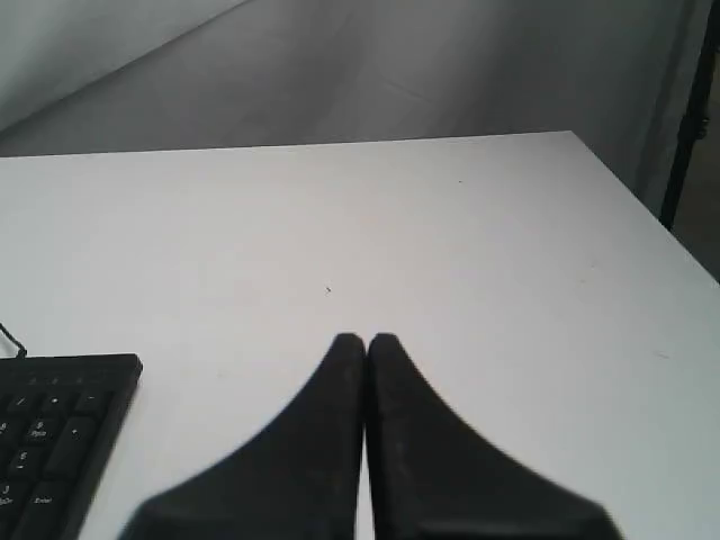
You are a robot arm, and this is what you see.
Where in the image can you see the black stand pole? (689, 113)
Give me the depth of the spot at (660, 228). A rough figure will do. Don't use digits. nineteen inches
i need the depth for the spot at (48, 69)
A rough figure will do. Don't use digits. thirty-one inches
